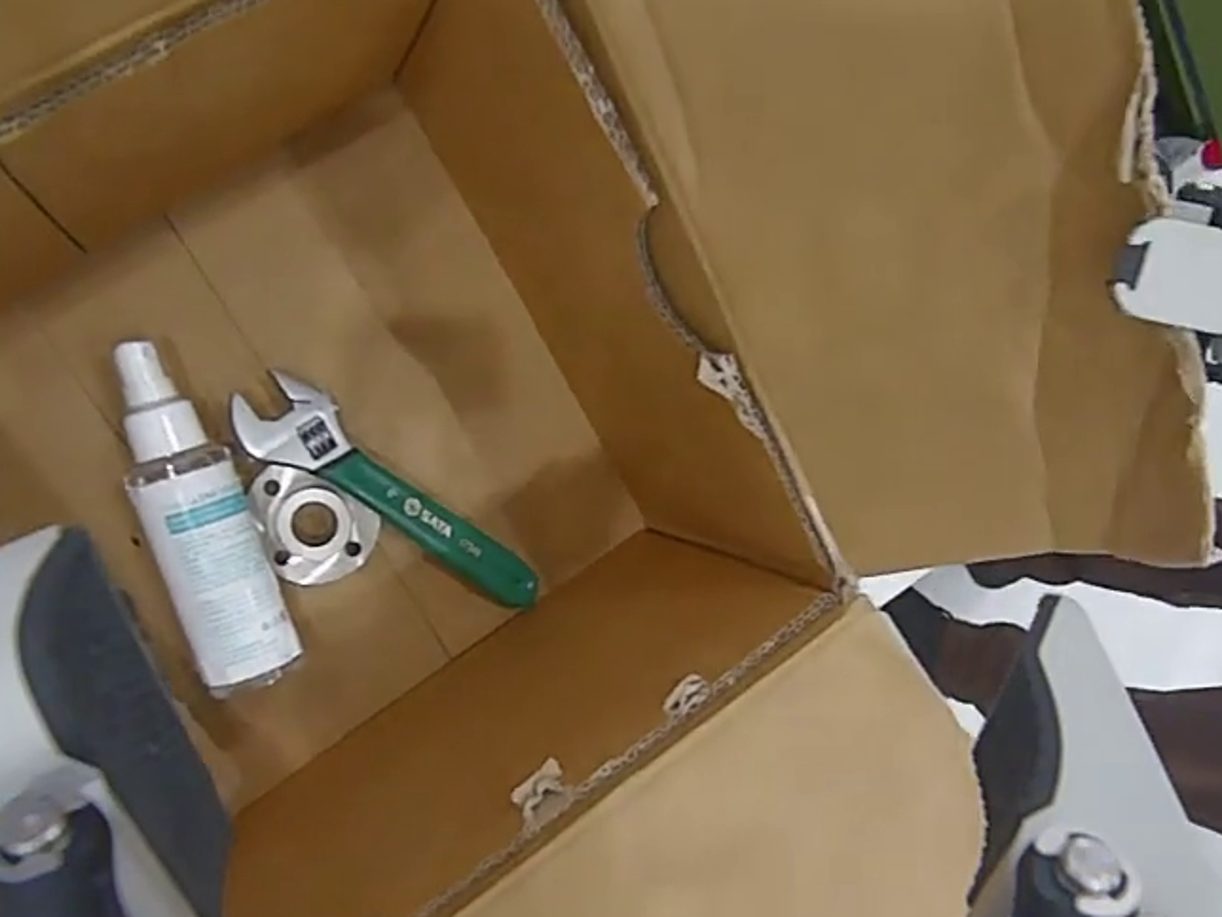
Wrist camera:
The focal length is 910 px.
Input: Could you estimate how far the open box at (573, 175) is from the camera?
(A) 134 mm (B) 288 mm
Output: B
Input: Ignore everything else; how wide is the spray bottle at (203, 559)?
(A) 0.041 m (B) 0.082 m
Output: A
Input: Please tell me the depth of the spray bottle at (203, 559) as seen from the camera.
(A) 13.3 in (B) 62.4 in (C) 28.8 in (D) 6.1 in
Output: A
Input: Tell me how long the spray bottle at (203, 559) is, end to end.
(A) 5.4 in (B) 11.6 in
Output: A
